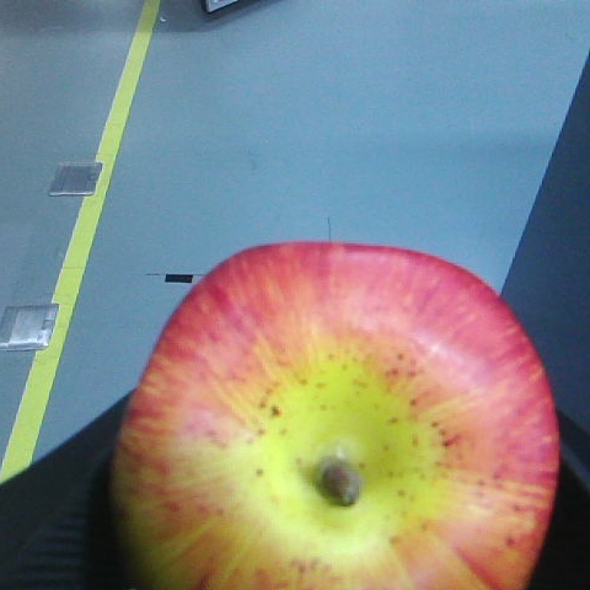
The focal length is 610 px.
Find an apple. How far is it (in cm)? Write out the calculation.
Location: (341, 424)
Edge pixels: (125, 416), (554, 416)
Size in pixels = 554 - 125 = 429 px
True size ≈ 6.6 cm
Depth = focal length × true size / size in pixels = 610 × 6.6 / 429 = 9.4 cm
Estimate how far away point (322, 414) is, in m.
0.092
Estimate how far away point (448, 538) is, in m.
0.086
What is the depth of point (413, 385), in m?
0.093
